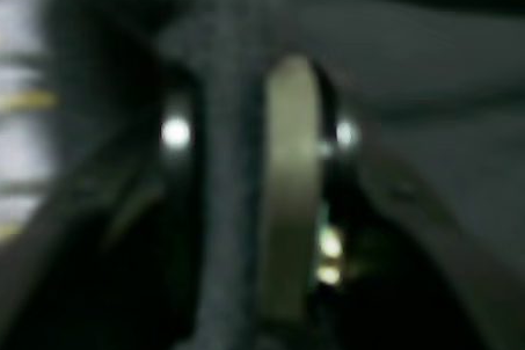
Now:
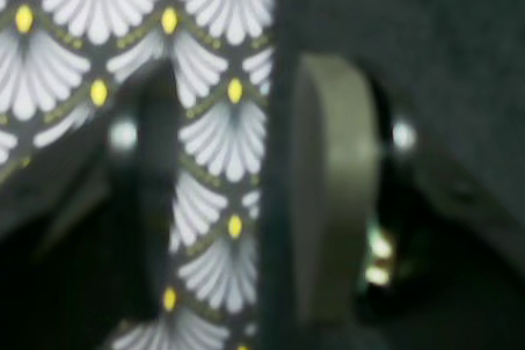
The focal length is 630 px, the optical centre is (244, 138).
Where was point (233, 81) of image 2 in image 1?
hidden
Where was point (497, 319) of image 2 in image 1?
on the gripper
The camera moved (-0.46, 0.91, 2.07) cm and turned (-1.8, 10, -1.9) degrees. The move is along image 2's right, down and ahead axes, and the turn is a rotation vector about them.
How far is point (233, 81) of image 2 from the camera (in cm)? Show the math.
Same point in image 1: hidden, so can't triangulate
Depth ≈ 18.3 cm
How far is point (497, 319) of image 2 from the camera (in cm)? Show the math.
Same point in image 1: it moves with the camera, so can't triangulate
Depth ≈ 7.2 cm
